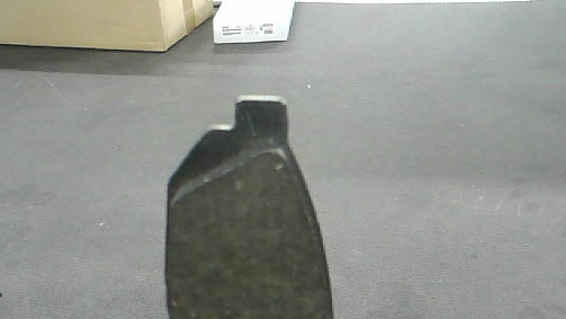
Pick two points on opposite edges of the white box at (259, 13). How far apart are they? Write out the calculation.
True size ≈ 14.3 cm
Opposite edges: (217, 13), (292, 13)
Apparent size = 292 − 217 = 75 px
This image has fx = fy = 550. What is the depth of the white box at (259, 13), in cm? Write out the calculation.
Depth = focal length × true size ÷ apparent size = 550 × 14.3 ÷ 75 = 104.9 cm
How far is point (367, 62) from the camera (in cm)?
93.9
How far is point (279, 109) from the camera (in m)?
0.115
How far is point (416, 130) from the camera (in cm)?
72.6
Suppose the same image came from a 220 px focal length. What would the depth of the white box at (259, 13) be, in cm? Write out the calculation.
Depth = focal length × true size ÷ apparent size = 220 × 14.3 ÷ 75 = 41.9 cm
